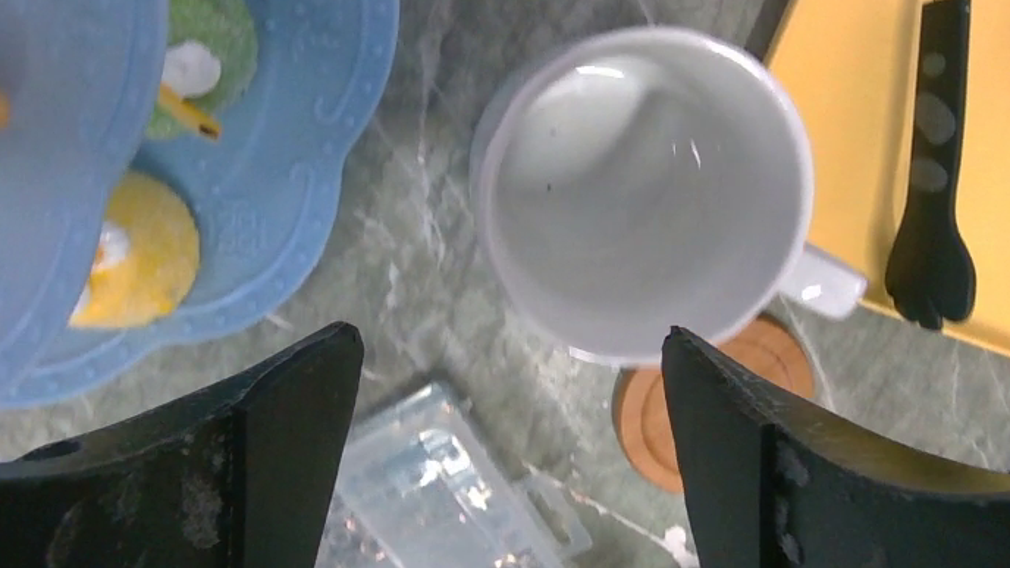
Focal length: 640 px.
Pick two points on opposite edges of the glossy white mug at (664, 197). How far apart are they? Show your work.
True span ~ 8.6 cm
Edges: (492, 265), (808, 141)
Span in pixels = sqrt((808 - 492)**2 + (265 - 141)**2) = 339 px
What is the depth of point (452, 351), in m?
0.260
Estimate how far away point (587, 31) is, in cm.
23.0
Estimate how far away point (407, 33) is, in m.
0.222
